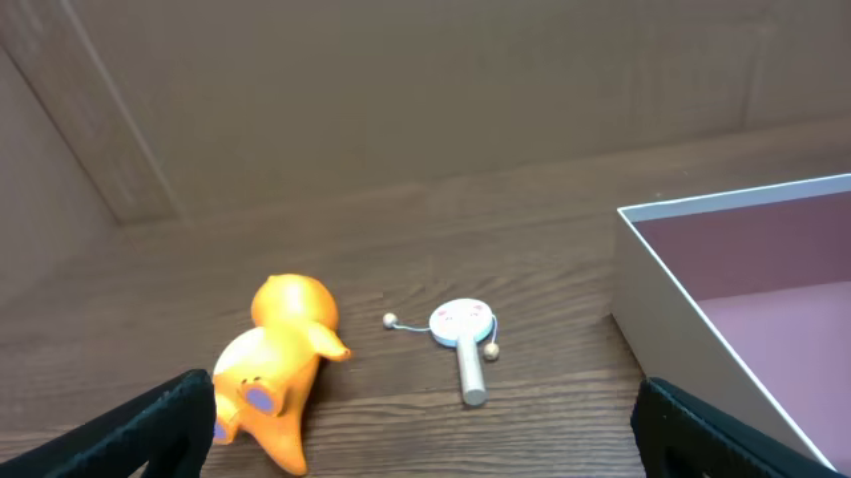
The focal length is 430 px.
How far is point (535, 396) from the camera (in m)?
0.28
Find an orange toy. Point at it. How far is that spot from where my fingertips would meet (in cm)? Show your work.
Where the fingertips would meet: pixel (423, 392), depth ≈ 9.5 cm
Orange toy: pixel (263, 373), depth ≈ 24.2 cm
Ahead = object depth - fingertip depth = 24.2 - 9.5 = 14.7 cm
Right of the fingertips ≈ -9.2 cm
Down from the fingertips ≈ 4.2 cm
Distance = sqrt(ahead^2 + right^2 + down^2) = sqrt(14.7^2 + (-9.2)^2 + 4.2^2) = 17.8 cm
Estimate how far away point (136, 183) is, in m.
0.62
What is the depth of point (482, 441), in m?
0.26
